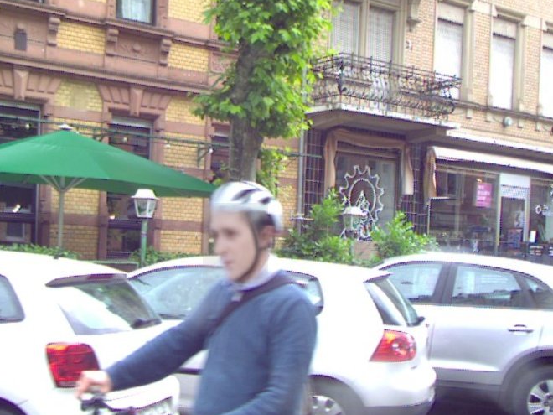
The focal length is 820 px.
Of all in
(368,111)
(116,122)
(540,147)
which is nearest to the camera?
(116,122)

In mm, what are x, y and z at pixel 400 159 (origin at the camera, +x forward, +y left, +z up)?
(20143, -2806, 1045)

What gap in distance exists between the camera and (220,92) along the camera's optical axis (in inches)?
494

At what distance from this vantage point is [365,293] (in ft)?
21.1

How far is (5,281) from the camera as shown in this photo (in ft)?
15.4

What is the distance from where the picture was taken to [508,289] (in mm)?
8574

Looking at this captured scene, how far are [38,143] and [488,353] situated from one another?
698 centimetres

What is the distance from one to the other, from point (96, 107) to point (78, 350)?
1110cm

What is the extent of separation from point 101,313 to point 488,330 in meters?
4.50

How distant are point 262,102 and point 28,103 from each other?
193 inches

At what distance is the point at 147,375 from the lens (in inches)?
106

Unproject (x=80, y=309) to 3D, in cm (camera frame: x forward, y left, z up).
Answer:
(468, 115, -57)

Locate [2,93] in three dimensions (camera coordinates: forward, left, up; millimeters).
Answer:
(14082, 4788, 1930)

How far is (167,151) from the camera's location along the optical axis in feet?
53.4

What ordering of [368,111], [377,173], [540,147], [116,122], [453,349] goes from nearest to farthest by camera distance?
[453,349]
[116,122]
[368,111]
[377,173]
[540,147]

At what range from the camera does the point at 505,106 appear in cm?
2301

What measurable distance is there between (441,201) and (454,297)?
2129 cm

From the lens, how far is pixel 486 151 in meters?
22.4

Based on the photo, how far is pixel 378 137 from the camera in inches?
775

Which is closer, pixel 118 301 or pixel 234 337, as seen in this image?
pixel 234 337

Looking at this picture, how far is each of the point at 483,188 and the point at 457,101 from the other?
2.41 metres

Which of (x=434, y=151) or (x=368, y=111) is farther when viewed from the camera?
(x=434, y=151)

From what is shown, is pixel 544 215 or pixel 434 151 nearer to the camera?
pixel 434 151
